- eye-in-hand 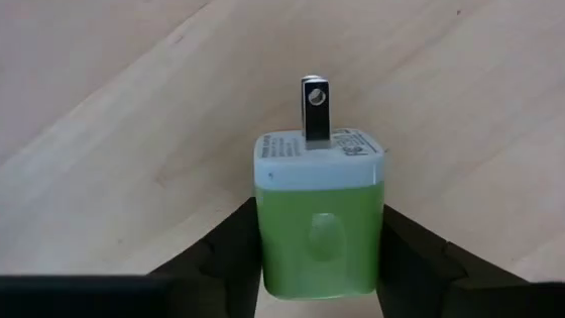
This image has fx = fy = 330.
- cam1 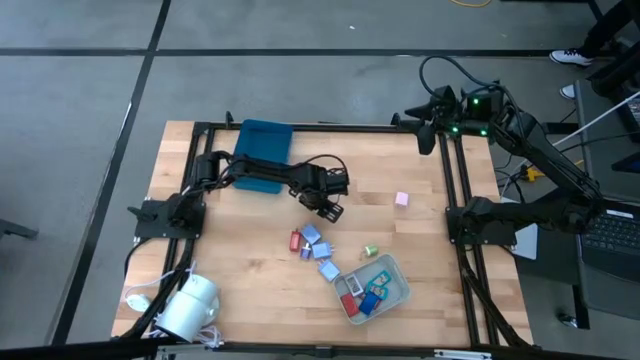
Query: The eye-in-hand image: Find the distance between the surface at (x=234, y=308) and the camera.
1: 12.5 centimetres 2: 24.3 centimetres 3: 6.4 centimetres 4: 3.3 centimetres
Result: 3
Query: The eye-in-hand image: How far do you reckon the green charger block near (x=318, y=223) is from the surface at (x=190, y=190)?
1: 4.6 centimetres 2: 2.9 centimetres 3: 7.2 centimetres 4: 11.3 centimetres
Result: 1
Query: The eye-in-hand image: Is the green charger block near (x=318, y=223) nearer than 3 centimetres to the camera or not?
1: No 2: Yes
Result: 1
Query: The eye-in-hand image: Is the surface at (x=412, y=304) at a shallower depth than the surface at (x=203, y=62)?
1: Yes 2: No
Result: 1
